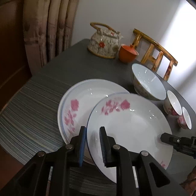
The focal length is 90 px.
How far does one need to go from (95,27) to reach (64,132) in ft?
1.192

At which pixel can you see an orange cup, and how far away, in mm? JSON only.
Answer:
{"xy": [128, 52], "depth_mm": 334}

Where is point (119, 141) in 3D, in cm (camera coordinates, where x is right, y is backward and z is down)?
(3.8, -14.7, 7.6)

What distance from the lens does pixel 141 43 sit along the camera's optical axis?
54.1 centimetres

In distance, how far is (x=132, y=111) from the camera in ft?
0.620

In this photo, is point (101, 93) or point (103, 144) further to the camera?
point (101, 93)

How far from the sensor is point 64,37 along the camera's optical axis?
64.0 centimetres

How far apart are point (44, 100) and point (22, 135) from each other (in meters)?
0.089

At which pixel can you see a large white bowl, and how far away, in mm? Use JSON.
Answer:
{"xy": [148, 83], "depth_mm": 310}

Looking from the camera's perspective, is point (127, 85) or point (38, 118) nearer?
point (38, 118)

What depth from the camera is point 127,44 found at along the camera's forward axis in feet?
1.925

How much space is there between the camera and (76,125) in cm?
15.8

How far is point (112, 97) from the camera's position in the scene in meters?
0.169

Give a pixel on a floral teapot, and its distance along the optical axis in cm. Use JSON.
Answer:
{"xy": [104, 42], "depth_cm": 30.8}

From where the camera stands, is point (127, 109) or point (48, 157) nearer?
point (48, 157)

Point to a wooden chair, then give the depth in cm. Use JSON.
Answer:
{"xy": [156, 52], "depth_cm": 53.4}

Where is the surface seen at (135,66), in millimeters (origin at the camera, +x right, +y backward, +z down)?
(126, -283, -109)

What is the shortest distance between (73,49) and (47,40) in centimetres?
39.0

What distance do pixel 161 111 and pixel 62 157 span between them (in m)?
0.354

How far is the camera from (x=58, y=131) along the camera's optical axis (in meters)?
0.152

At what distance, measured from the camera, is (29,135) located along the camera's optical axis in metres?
0.127
